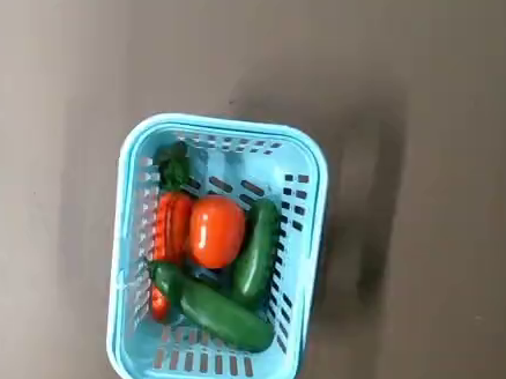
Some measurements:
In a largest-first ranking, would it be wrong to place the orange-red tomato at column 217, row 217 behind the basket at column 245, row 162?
no
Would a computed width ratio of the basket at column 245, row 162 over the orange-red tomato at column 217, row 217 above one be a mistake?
no
